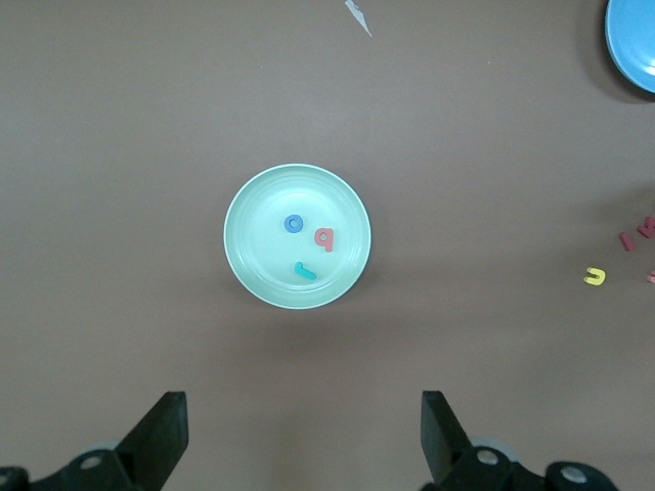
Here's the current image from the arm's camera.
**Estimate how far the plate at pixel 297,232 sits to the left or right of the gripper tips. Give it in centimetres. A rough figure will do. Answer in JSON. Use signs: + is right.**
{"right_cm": -4}

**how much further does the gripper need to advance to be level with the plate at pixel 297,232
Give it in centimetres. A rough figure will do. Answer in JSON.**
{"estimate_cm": 39}

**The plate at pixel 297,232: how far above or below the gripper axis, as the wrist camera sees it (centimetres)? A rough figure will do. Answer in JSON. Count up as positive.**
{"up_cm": 5}

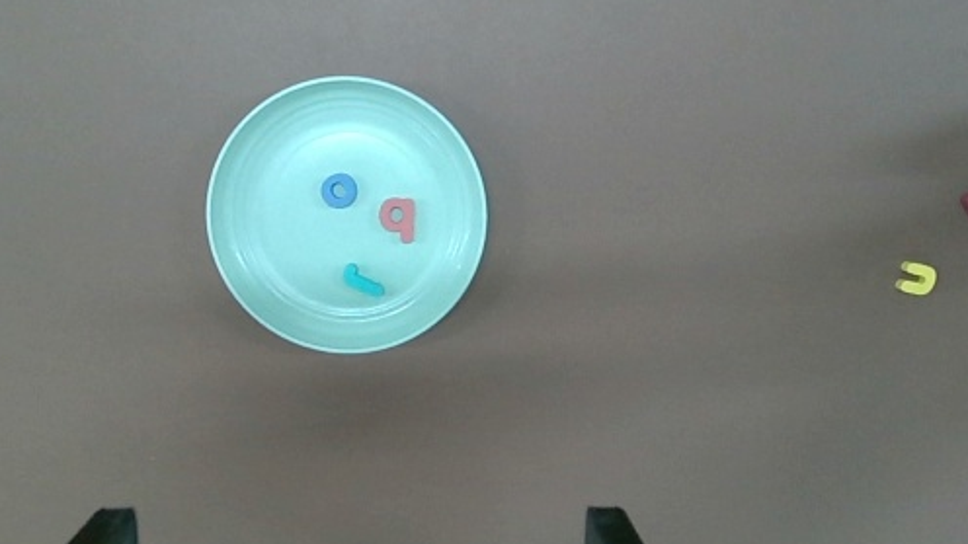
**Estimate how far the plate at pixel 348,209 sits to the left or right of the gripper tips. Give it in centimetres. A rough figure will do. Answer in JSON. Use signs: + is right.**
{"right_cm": -4}

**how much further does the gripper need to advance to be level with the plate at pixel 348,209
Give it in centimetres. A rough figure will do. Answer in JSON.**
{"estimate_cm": 39}

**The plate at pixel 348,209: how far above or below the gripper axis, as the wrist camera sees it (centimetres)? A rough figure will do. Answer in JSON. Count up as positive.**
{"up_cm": 5}

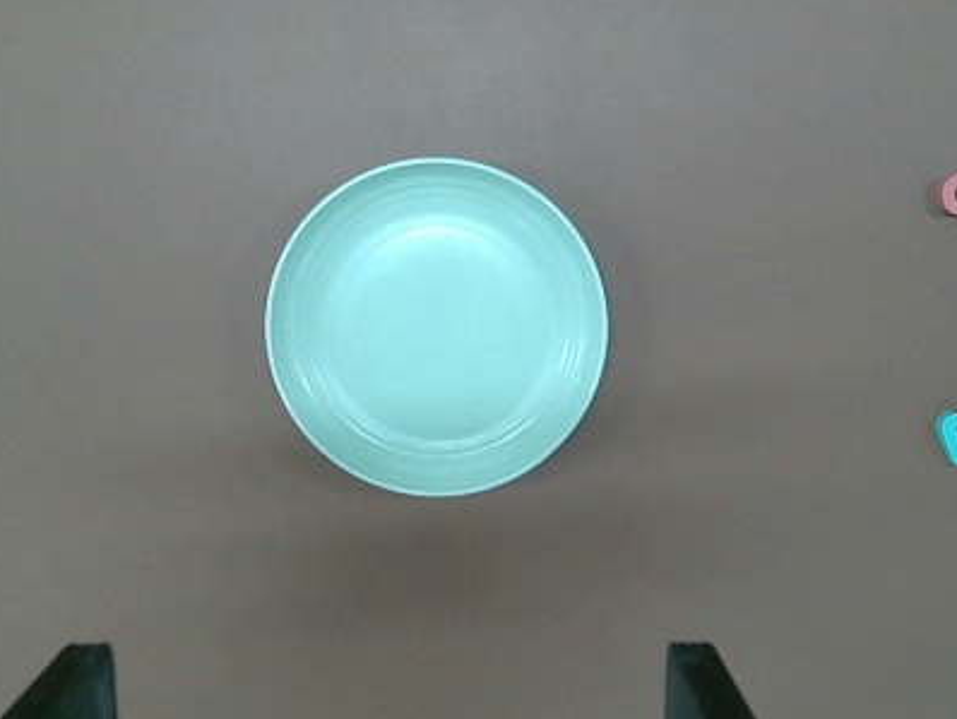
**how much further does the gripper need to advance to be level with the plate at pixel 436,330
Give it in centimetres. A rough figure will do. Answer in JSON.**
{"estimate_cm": 40}

